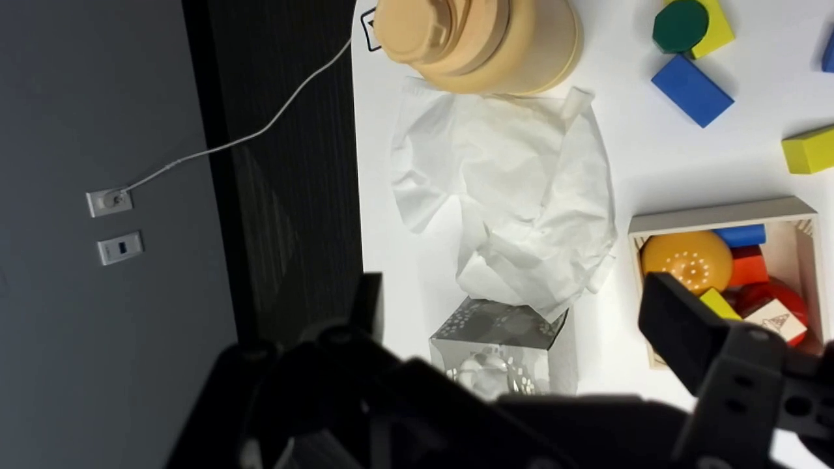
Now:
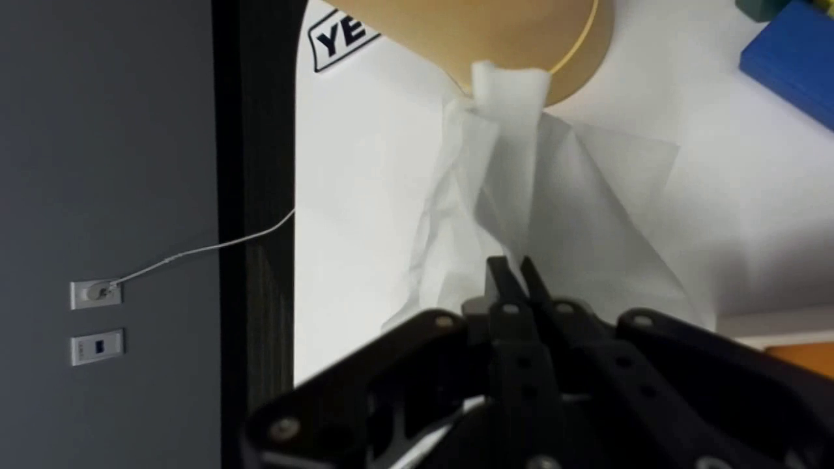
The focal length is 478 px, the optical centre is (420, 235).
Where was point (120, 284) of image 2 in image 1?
[128, 191]
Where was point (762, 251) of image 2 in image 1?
[653, 184]
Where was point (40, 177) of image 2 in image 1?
[36, 95]
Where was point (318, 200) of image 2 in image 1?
[376, 146]
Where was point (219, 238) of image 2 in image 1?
[206, 142]
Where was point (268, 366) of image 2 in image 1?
[267, 253]
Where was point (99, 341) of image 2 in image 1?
[121, 243]
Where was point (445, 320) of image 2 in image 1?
on the gripper
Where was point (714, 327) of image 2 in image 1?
[626, 224]
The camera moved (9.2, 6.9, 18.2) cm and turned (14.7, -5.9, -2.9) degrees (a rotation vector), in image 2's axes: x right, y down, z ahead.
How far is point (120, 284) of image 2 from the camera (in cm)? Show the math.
Same point in image 1: (128, 191)
Lens distortion: small
With the camera's turn undone = (128, 191) rotated by (-14.7, 5.9, 2.9) degrees = (190, 301)
Parallax in x = 190 - 120 = 70 px
Pixels from centre = 190 - 420 = -230 px
Depth = (focal length · move right - pixels from centre · move ahead) / parallax = (478 · 9.2 - (-230) · 18.2) / 70 = (4397.6 - (-4186)) / 70 = 8583.6 / 70 = 122.6 cm
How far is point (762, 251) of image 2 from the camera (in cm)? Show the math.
Same point in image 1: (653, 184)
Lens distortion: small
With the camera's turn undone = (653, 184) rotated by (-14.7, 5.9, 2.9) degrees = (719, 322)
Parallax in y = 322 - 251 = 71 px
Pixels from centre = 322 - 235 = 87 px
Depth = (focal length · move down - pixels from centre · move ahead) / parallax = (478 · 6.9 - 87 · 18.2) / 71 = (3298.2 - 1583.4) / 71 = 1714.8 / 71 = 24.2 cm
